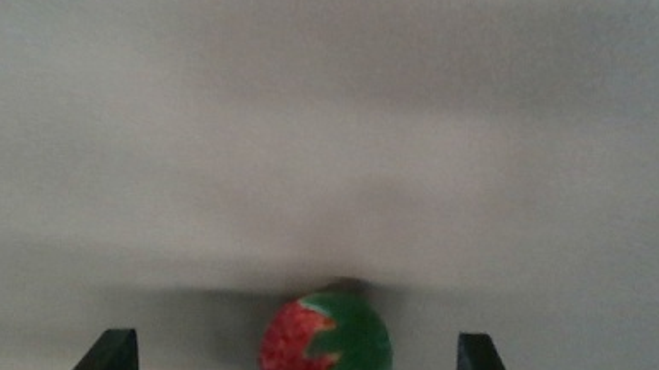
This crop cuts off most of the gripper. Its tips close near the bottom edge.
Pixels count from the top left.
The strawberry is at a depth of 6in.
